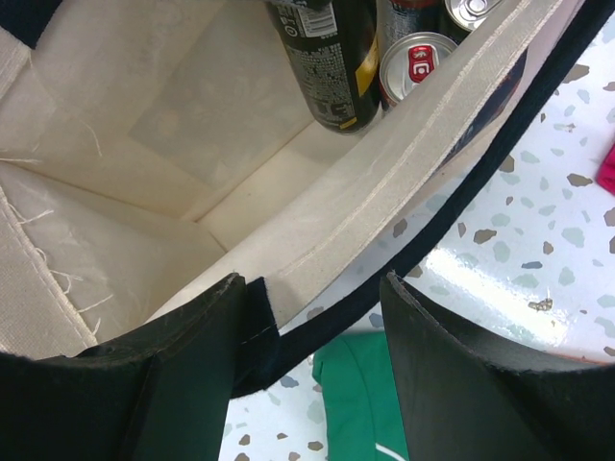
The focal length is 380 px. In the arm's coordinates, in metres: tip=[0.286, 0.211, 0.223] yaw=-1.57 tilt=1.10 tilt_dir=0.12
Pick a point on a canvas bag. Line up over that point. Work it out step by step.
Canvas bag: pixel (300, 266)
Going straight down, the gripper lands at: (311, 282)
Error right in the image ≈ -0.001 m
Error up in the image ≈ 0.005 m
Image right, in the arm's axes = (cos(yaw), sin(yaw)) = (cos(-1.57), sin(-1.57)) = (0.001, -1.000)
Image up, in the arm's axes = (-sin(yaw), cos(yaw)) = (1.000, 0.001)
Move = error right × image right + error up × image up = -0.001 × (0.001, -1.000) + 0.005 × (1.000, 0.001) = (0.005, 0.001) m
Goal = tip + move = (0.286, 0.211) + (0.005, 0.001) = (0.291, 0.212) m
Length of the move = √(0.005² + 0.001²) = 0.005 m
Lined up already (within 0.02 m)? 0.005 < 0.02, so yes
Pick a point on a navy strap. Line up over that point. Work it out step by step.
Navy strap: pixel (284, 352)
Going straight down, the gripper lands at: (311, 282)
Error right in the image ≈ -0.010 m
Error up in the image ≈ -0.027 m
Image right, in the arm's axes = (cos(yaw), sin(yaw)) = (cos(-1.57), sin(-1.57)) = (0.001, -1.000)
Image up, in the arm's axes = (-sin(yaw), cos(yaw)) = (1.000, 0.001)
Move = error right × image right + error up × image up = -0.010 × (0.001, -1.000) + (-0.027) × (1.000, 0.001) = (-0.027, 0.010) m
Goal = tip + move = (0.286, 0.211) + (-0.027, 0.010) = (0.259, 0.221) m
Length of the move = √((-0.027)² + 0.010²) = 0.029 m
Lined up already (within 0.02 m)? 0.029 ≥ 0.02, so no
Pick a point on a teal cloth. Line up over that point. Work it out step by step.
Teal cloth: pixel (353, 370)
Going straight down, the gripper lands at: (311, 282)
Error right in the image ≈ -0.008 m (measured in the arm's xy plane; from this camera angle, the point appears right of the landing spot)
Error up in the image ≈ -0.058 m
Image right, in the arm's axes = (cos(yaw), sin(yaw)) = (cos(-1.57), sin(-1.57)) = (0.001, -1.000)
Image up, in the arm's axes = (-sin(yaw), cos(yaw)) = (1.000, 0.001)
Move = error right × image right + error up × image up = -0.008 × (0.001, -1.000) + (-0.058) × (1.000, 0.001) = (-0.058, 0.008) m
Goal = tip + move = (0.286, 0.211) + (-0.058, 0.008) = (0.228, 0.219) m
Length of the move = √((-0.058)² + 0.008²) = 0.059 m
Lined up already (within 0.02 m)? 0.059 ≥ 0.02, so no
